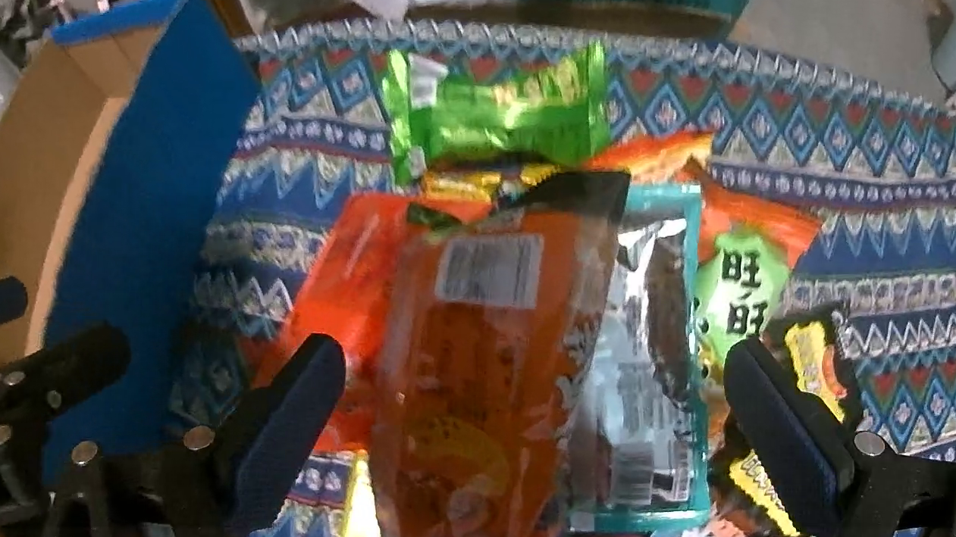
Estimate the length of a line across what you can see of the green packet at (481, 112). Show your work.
Actual size ≈ 12.8 cm
Edges: (390, 118), (604, 106)
Size in the image = sqrt((604 - 390)^2 + (118 - 106)^2) = 214 px
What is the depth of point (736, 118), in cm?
29.9
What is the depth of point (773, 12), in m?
0.908
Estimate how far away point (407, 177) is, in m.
0.272
